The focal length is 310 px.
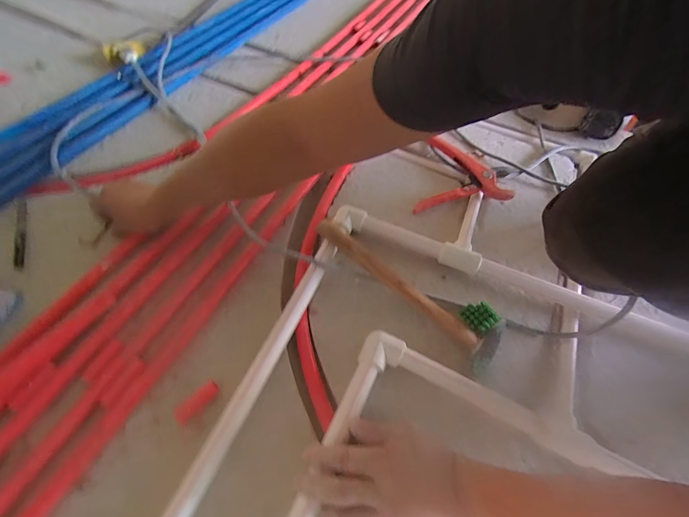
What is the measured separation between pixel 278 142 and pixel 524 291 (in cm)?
41.4

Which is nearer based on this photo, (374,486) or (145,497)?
(374,486)

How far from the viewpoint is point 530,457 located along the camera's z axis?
386 millimetres

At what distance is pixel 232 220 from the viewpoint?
0.500 meters

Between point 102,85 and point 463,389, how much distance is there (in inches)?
37.37

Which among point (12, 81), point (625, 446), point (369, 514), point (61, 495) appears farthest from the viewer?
point (12, 81)

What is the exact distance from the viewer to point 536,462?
38.0cm

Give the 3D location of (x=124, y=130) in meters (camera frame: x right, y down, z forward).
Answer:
(-0.465, -0.271, 0.663)

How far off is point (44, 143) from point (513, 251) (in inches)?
35.88

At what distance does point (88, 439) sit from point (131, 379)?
0.071 meters

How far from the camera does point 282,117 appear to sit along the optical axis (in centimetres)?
31.2

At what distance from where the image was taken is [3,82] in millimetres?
741

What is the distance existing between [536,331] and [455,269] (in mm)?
142

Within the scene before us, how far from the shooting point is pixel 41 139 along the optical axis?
617 mm

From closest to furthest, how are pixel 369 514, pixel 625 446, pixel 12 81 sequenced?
pixel 369 514
pixel 625 446
pixel 12 81

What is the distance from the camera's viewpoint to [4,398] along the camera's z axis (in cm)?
36.3

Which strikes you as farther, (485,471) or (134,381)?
(134,381)

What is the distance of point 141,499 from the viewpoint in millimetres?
342

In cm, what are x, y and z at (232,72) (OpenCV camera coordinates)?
(-27.9, -46.6, 78.3)

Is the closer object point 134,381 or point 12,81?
point 134,381

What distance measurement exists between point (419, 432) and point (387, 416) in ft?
0.204

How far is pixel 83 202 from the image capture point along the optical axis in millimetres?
525

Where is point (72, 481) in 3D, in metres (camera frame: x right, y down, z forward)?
(-0.299, 0.245, 0.344)
